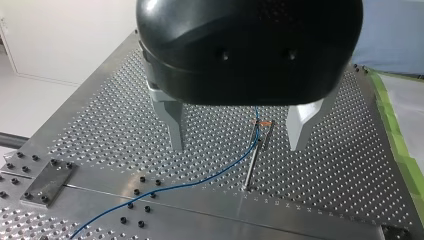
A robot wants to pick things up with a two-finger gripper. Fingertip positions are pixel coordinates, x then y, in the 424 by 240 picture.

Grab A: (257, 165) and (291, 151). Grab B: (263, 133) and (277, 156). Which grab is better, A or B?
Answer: B

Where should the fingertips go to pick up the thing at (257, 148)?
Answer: [[245, 149], [278, 145]]

